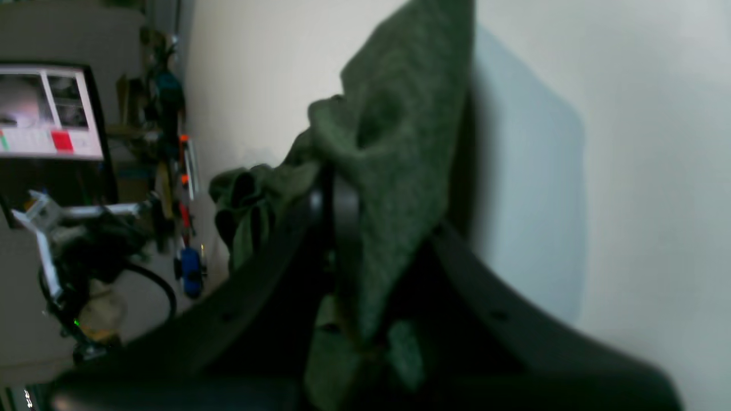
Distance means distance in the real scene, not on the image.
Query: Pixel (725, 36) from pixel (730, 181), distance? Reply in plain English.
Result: Somewhere around 3.3cm.
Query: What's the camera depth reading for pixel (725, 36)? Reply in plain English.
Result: 6.9cm from the camera.
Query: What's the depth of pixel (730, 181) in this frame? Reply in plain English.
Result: The depth is 7.0cm.
